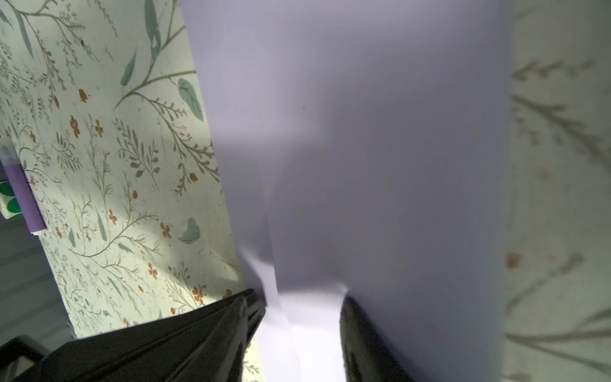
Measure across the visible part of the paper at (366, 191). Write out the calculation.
Real size ≈ 10.8 cm
Opposite edges: (224, 191), (505, 191)
Size in pixels = 505 − 224 = 281 px
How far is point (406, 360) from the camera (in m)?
0.09
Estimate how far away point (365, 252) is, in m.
0.08
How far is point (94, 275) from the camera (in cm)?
26.3
